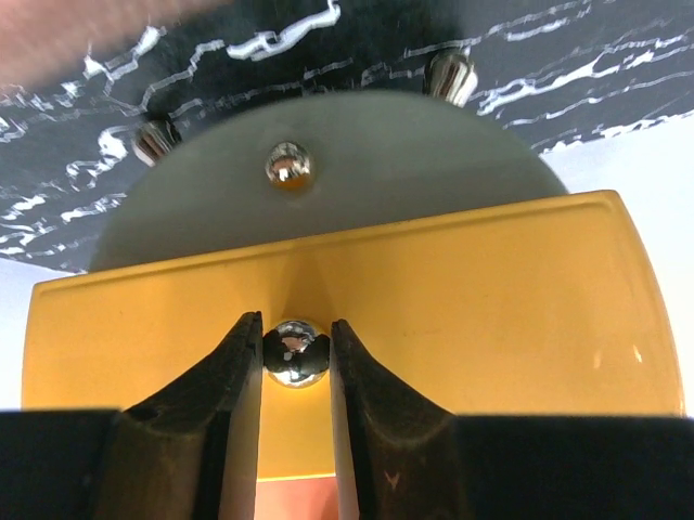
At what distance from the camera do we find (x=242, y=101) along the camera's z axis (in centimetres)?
24.1

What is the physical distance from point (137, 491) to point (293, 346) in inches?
4.19

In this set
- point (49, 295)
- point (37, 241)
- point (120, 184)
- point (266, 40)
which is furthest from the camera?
point (37, 241)

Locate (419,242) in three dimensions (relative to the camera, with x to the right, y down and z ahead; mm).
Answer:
(24, -6, 162)

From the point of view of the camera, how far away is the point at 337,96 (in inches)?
7.51

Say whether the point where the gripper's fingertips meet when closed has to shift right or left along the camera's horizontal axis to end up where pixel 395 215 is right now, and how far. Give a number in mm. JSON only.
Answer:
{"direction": "right", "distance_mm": 34}

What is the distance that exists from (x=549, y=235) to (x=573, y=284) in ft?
0.056

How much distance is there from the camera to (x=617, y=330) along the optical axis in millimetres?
149

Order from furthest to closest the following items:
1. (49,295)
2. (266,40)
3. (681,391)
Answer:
1. (266,40)
2. (49,295)
3. (681,391)

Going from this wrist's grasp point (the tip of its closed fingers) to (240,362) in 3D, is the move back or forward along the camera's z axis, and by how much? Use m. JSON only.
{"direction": "back", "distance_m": 0.052}

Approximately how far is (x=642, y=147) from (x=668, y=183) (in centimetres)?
3.8

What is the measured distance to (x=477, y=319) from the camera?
0.155 m

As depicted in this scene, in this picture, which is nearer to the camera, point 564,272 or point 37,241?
point 564,272

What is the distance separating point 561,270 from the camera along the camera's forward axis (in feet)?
0.509

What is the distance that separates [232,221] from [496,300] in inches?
4.08

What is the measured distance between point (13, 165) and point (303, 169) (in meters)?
0.200

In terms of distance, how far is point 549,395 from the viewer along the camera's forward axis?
0.483 feet

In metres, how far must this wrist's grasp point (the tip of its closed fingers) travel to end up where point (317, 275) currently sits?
0.021

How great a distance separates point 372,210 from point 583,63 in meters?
0.160

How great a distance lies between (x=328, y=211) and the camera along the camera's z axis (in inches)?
7.24

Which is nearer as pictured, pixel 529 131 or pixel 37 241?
pixel 529 131

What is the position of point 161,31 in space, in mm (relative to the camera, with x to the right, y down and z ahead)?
(-77, -94, 186)

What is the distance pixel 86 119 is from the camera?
0.764 ft

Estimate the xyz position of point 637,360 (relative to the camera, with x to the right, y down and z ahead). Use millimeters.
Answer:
(86, 30, 147)

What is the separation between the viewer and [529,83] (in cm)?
26.8

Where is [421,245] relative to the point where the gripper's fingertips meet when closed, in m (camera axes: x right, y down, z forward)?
(0.041, -0.024, 0.013)

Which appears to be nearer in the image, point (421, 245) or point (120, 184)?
point (421, 245)
